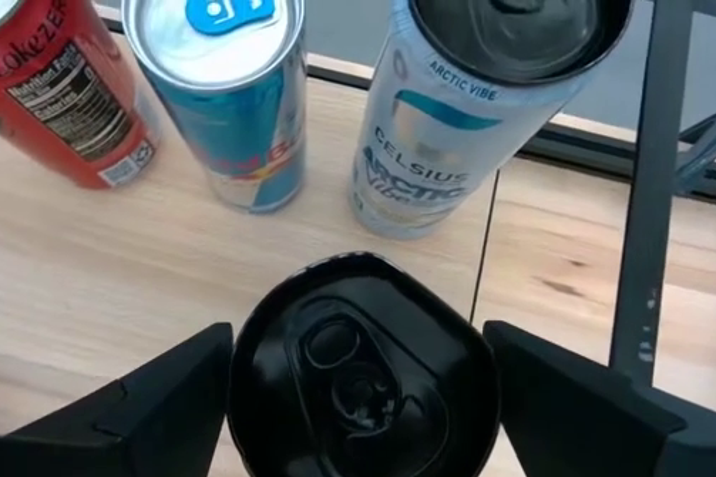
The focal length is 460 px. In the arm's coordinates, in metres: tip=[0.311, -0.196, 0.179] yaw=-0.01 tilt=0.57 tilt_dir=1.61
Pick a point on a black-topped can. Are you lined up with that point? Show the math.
Black-topped can: pixel (359, 376)
Where the gripper would land: (364, 337)
Error right in the image: about -0.002 m
Error up in the image: about -0.009 m
Image right, in the arm's axes = (cos(yaw), sin(yaw)) = (cos(-0.01), sin(-0.01)) = (1.000, -0.010)
Image up, in the arm's axes = (-sin(yaw), cos(yaw)) = (0.010, 1.000)
Move = error right * image right + error up * image up = -0.002 * (1.000, -0.010) + (-0.009) * (0.010, 1.000) = (-0.002, -0.009) m
New position = tip + move = (0.311, -0.196) + (-0.002, -0.009) = (0.309, -0.205) m
Distance to move = sqrt((-0.002)^2 + (-0.009)^2) = 0.009 m
Lined up (within 0.02 m)? 0.009 < 0.02, so yes
